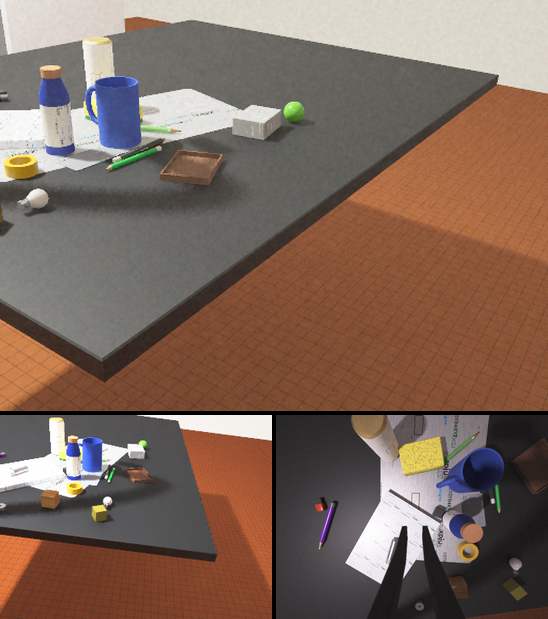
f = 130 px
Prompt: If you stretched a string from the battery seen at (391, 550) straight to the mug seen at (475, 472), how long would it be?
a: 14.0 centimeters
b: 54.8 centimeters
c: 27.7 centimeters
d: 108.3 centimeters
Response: c: 27.7 centimeters

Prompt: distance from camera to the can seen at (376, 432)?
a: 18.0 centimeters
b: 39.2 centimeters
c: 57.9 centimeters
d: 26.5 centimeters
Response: a: 18.0 centimeters

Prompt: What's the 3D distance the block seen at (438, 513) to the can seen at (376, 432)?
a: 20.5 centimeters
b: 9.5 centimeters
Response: a: 20.5 centimeters

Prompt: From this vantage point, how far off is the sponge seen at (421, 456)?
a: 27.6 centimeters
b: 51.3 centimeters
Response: a: 27.6 centimeters

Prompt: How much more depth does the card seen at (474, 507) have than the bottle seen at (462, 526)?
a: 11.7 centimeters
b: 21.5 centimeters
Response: a: 11.7 centimeters

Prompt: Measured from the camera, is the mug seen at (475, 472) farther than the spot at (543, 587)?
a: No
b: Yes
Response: a: No

